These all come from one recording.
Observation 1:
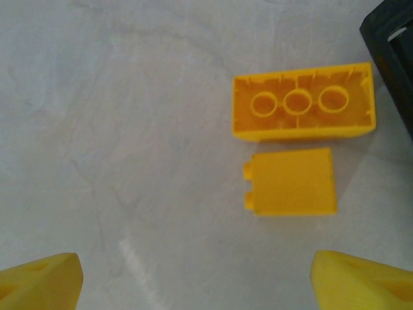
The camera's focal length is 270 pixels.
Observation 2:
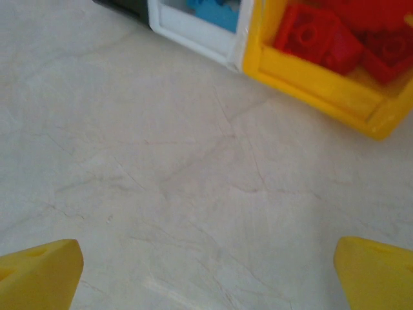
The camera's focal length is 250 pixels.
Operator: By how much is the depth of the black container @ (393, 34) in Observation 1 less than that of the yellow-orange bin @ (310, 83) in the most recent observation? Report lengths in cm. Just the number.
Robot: 7.1
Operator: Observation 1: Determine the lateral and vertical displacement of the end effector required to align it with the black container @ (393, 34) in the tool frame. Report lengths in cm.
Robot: 8.4 to the right / 7.2 up
